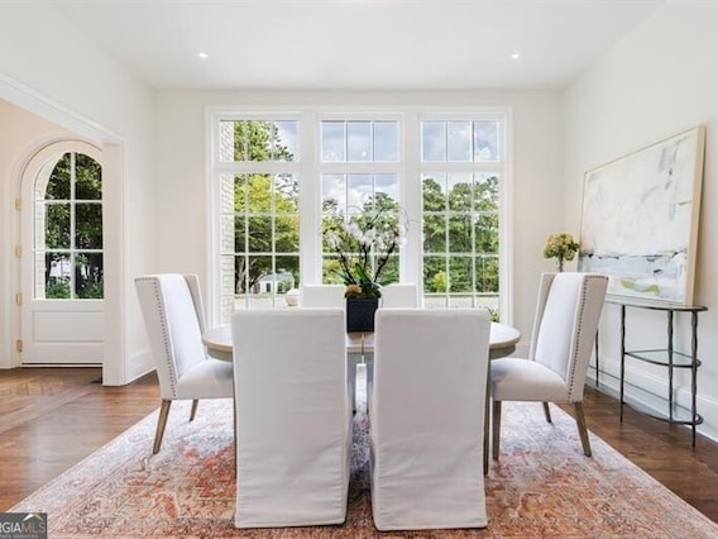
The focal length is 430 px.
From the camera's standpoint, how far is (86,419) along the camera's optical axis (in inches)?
120

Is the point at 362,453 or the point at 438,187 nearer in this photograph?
the point at 362,453

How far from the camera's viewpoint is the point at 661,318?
2.97m

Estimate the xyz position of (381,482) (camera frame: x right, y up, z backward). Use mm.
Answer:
(90, -850, -1709)

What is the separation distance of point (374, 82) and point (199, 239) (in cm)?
241

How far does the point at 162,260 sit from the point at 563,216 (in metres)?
4.21

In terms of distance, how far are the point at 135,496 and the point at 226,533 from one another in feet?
1.94

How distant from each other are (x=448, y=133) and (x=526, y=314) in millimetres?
2108

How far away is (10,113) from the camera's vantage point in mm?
4439

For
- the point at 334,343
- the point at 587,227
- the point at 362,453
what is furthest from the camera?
the point at 587,227

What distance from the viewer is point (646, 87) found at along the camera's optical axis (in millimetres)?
3175

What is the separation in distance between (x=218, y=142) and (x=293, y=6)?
1.95 metres

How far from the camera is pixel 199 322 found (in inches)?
112

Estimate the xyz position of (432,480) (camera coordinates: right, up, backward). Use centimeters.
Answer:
(30, -84, -170)

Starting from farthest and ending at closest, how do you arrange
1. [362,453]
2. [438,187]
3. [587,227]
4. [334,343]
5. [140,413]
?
[438,187] → [587,227] → [140,413] → [362,453] → [334,343]

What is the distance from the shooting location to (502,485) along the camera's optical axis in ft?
6.80

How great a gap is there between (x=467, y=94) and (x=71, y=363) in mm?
4945

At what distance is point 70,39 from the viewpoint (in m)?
3.29

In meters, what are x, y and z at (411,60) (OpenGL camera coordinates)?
(0.47, 1.86, -3.80)

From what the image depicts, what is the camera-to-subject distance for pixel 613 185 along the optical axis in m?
3.50

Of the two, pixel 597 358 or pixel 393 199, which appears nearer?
pixel 597 358

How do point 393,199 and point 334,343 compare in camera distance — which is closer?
point 334,343

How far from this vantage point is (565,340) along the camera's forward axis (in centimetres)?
235
